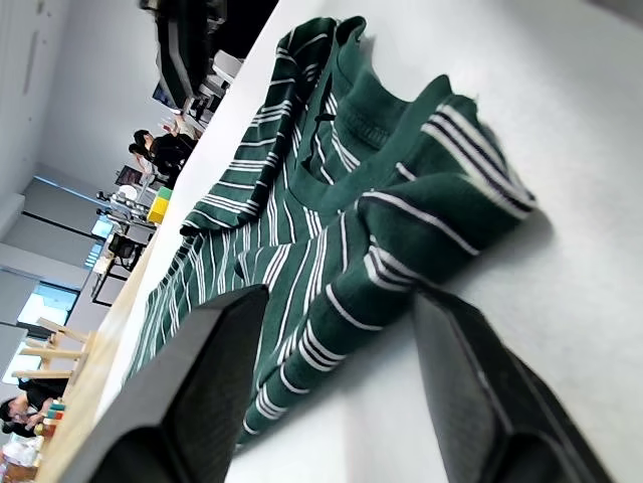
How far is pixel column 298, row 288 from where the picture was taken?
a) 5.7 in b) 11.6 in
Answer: a)
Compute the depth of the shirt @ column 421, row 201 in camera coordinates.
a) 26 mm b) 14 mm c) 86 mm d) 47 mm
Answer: c)
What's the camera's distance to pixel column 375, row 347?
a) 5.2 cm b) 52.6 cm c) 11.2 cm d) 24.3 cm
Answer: c)
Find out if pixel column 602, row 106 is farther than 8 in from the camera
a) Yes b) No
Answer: b)
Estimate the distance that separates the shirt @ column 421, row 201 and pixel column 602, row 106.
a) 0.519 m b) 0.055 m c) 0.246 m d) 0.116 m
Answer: b)
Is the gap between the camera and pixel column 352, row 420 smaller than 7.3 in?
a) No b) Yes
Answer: b)
